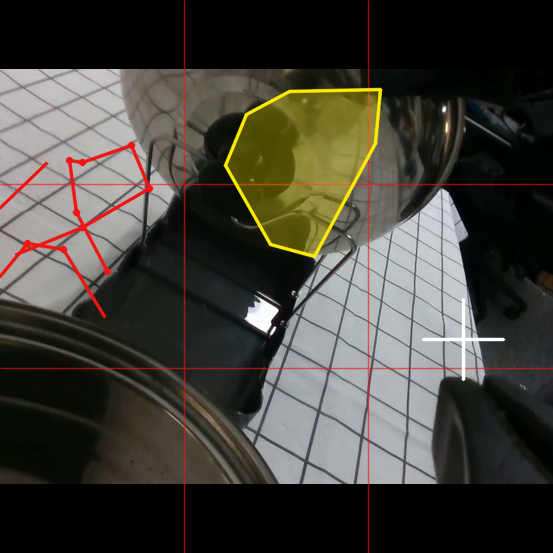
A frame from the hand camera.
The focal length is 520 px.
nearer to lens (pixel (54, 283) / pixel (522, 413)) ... Pixel (522, 413)
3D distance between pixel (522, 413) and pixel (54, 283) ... 359 millimeters
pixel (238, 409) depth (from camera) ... 370 millimeters
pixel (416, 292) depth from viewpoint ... 644 millimeters
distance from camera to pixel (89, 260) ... 421 millimeters
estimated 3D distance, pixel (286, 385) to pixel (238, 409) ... 62 millimeters
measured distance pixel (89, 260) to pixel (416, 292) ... 393 millimeters
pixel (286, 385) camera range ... 421 millimeters
